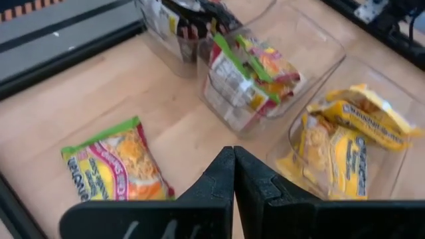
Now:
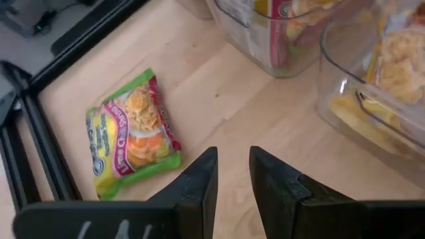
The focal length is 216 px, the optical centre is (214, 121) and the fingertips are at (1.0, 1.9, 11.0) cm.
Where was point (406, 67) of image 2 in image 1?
[318, 151]
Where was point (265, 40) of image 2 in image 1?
[246, 119]
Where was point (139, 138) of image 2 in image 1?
[139, 186]
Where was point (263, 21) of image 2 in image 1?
[251, 111]
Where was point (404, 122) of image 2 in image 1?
[320, 183]
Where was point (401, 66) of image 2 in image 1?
[316, 149]
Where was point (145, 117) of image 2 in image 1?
[142, 165]
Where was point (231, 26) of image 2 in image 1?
[215, 98]
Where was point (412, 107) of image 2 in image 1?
[322, 174]
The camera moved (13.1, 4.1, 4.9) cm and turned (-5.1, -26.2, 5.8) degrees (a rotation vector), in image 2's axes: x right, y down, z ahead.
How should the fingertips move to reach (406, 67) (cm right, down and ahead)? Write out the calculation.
In image 1: (318, 151)
Lens distortion: small
With the camera's turn undone = (318, 151) rotated by (5.1, 26.2, -5.8) degrees = (491, 118)
Parallax in x = 491 − 406 = 85 px
Pixels from centre = 491 − 214 = 277 px
Depth = (focal length × move right − pixels from centre × move ahead) / parallax = (216 × 13.1 − 277 × 4.9) / 85 = (2829.6 − 1357.3) / 85 = 1472.3 / 85 = 17.3 cm
Right of the camera ≈ 15.6 cm
Down from the camera ≈ -4.4 cm
Offset = (right, down, depth) − fingertips = (15.6, -4.4, 17.3) − (1.0, 1.9, 11.0) = (14.6, -6.3, 6.3) cm
Between the fingers? no
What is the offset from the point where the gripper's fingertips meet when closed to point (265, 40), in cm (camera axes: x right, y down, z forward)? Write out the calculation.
In image 1: (246, 119)
Lens distortion: small
With the camera's turn undone = (246, 119) rotated by (5.1, 26.2, -5.8) degrees = (362, 87)
Parallax in x = 362 − 265 = 97 px
Pixels from centre = 362 − 214 = 148 px
Depth = (focal length × move right − pixels from centre × move ahead) / parallax = (216 × 13.1 − 148 × 4.9) / 97 = (2829.6 − 725.2) / 97 = 2104.4 / 97 = 21.7 cm
Right of the camera = (x − centre x) × depth / focal length = (265 − 214) × 21.7 / 216 = 5.1 cm
Down from the camera = (y − centre y) × depth / focal length = (40 − 121) × 21.7 / 216 = -8.1 cm
Offset = (right, down, depth) − fingertips = (5.1, -8.1, 21.7) − (1.0, 1.9, 11.0) = (4.1, -10.0, 10.7) cm
Between the fingers? no
